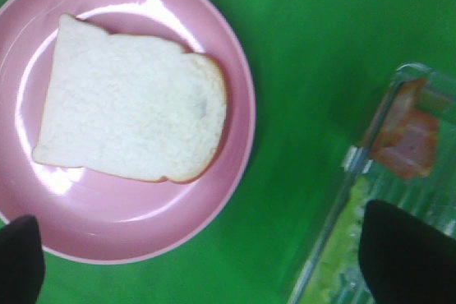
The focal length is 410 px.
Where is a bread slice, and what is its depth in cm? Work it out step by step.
Pixel: (135, 107)
Endpoints: (48, 87), (224, 123)
Size in pixels = sqrt((224 - 48)^2 + (123 - 87)^2) = 180 px
Real size ≈ 12.6 cm
Distance from the camera = focal length * real size / size in pixels = 410 * 12.6 / 180 = 28.7 cm
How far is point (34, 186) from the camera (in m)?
0.31
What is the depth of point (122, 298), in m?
0.33
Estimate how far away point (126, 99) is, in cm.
28.5
